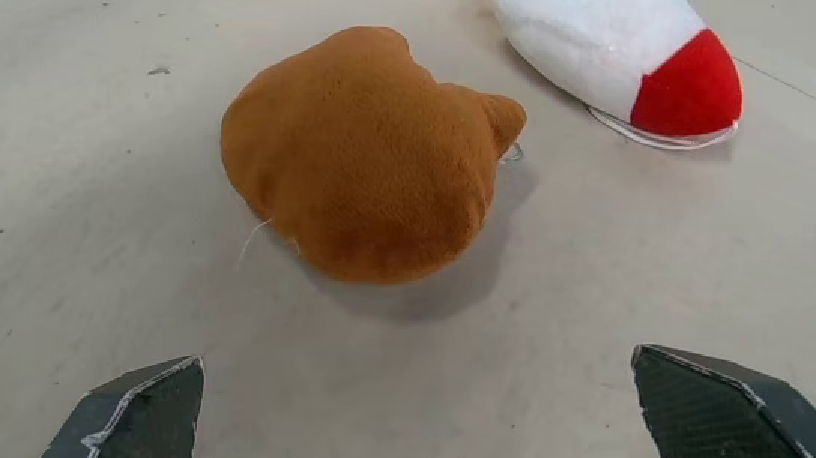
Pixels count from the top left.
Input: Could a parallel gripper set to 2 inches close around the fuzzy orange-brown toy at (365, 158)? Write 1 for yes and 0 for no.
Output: 0
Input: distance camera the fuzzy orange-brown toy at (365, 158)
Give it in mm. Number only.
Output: 159
